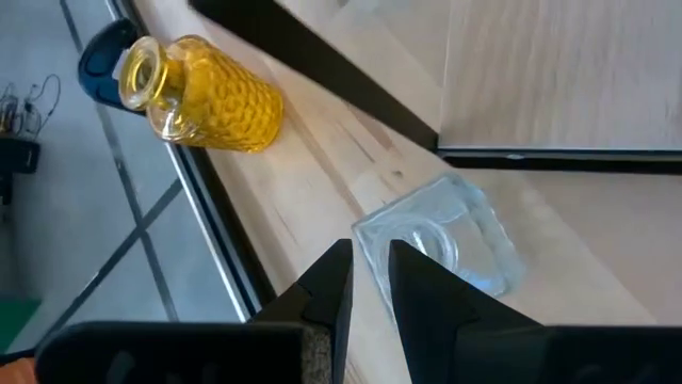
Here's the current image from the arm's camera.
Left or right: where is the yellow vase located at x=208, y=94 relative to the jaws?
left
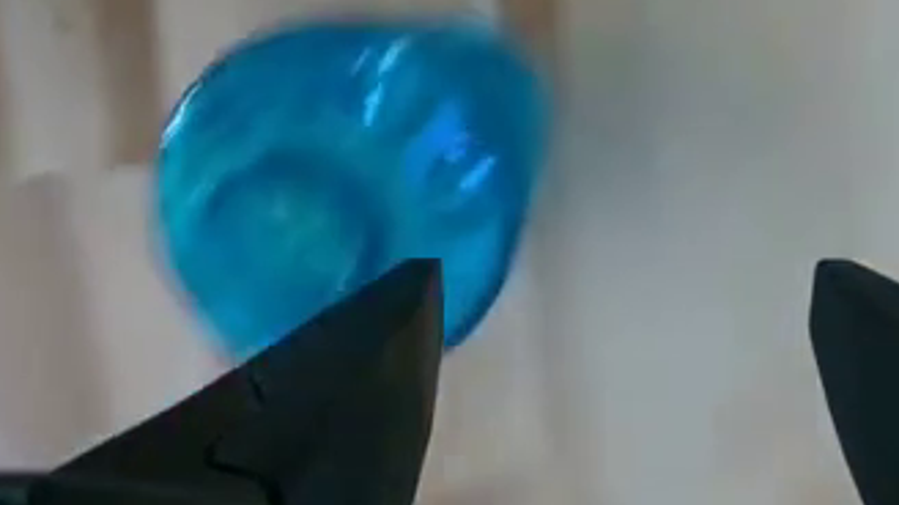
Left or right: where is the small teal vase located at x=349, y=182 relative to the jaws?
left
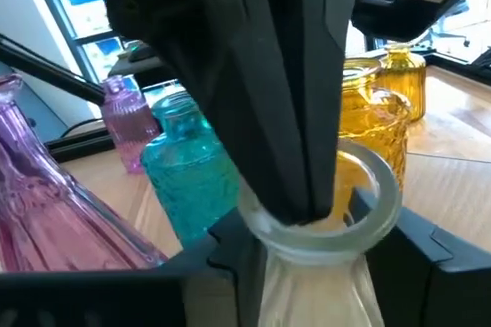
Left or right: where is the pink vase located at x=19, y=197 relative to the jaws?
left
